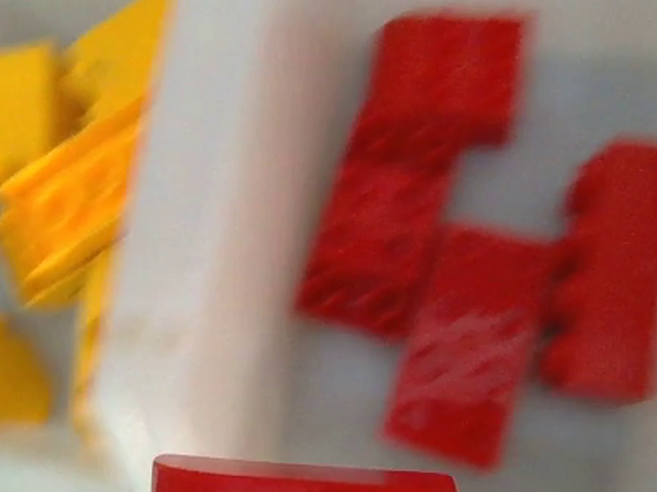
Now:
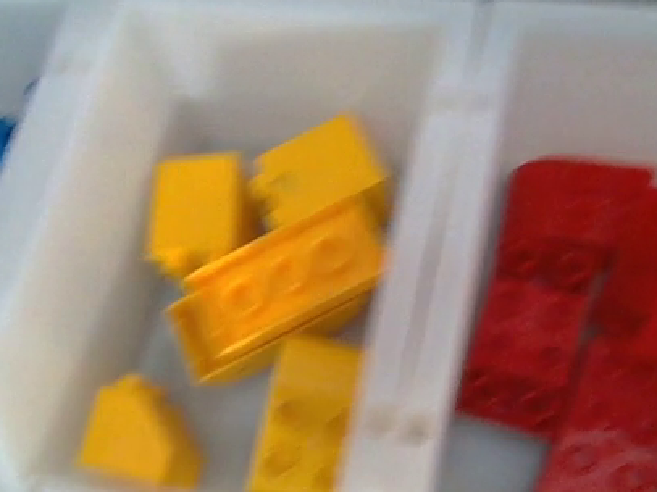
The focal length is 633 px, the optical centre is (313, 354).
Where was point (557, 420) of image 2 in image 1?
[409, 317]
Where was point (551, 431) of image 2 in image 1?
[404, 332]
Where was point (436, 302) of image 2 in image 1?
[195, 182]
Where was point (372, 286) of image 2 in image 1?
hidden
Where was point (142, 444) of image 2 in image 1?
out of view
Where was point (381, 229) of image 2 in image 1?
hidden
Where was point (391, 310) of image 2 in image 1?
[147, 197]
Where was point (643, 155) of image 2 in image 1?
out of view
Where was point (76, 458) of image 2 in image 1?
out of view
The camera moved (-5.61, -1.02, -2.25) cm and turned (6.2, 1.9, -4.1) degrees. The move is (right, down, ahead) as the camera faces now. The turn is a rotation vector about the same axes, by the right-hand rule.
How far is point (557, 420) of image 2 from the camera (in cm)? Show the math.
Match in image 1: (409, 317)
Lens distortion: small
Corrected for the turn = (409, 317) rotated by (-6.2, -1.9, 4.1) degrees = (388, 392)
Disparity in x = 388 - 557 = -169 px
Pixels from centre = 388 - 313 = 75 px
Depth = (focal length * move right - pixels from centre * move ahead) / disparity = (633 * (-5.61) - 75 * (-2.25)) / (-169) = (-3551.13 - (-168.75)) / (-169) = -3382.38 / (-169) = 20.0 cm
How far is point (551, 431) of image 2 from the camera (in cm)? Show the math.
Match in image 1: (404, 332)
Lens distortion: small
Corrected for the turn = (404, 332) rotated by (-6.2, -1.9, 4.1) degrees = (382, 406)
Disparity in x = 382 - 551 = -169 px
Pixels from centre = 382 - 313 = 69 px
Depth = (focal length * move right - pixels from centre * move ahead) / disparity = (633 * (-5.61) - 69 * (-2.25)) / (-169) = (-3551.13 - (-155.25)) / (-169) = -3395.88 / (-169) = 20.1 cm
